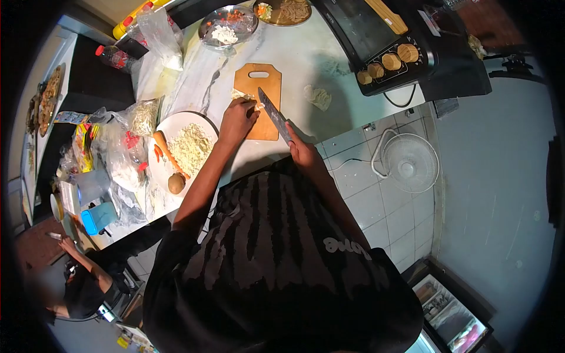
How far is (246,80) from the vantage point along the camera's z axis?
17.74 inches

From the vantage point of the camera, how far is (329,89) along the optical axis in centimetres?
49.1

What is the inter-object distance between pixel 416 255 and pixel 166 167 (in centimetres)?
282.3

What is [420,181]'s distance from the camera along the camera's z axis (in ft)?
3.491

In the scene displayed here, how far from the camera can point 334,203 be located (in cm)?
42.4

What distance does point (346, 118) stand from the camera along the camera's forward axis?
0.511 m

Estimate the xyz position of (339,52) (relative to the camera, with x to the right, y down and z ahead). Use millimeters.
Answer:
(181, -429, 467)

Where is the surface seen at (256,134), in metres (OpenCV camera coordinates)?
(-0.081, -0.133, 0.494)

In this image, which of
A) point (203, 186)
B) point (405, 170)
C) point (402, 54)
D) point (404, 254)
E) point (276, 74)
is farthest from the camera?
point (404, 254)

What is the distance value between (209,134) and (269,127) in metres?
0.174

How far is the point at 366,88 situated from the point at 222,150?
0.460 meters

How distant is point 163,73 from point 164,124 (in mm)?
186

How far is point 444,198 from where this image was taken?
1495 mm

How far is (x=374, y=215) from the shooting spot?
1632 millimetres

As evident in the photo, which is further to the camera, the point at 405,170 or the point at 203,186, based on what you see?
the point at 405,170

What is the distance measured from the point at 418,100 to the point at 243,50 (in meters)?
0.668

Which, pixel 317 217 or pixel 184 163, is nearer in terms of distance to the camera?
pixel 317 217

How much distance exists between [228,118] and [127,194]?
1.670 ft

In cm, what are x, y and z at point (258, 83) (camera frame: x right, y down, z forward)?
(-7.5, -27.9, 45.3)

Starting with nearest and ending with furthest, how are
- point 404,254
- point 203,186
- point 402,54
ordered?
point 402,54 → point 203,186 → point 404,254

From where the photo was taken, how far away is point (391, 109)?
1.675 ft

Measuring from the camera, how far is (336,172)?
4.903 feet

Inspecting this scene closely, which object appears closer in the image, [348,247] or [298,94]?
[348,247]
